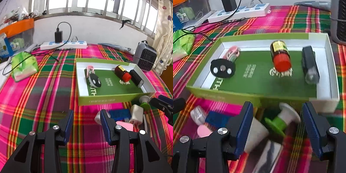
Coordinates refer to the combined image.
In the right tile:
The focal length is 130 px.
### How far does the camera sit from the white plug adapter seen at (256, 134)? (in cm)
~14.3 centimetres.

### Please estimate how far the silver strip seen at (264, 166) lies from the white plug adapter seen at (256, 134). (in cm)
~4.4 centimetres.

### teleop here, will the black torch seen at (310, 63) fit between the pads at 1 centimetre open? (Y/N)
N.

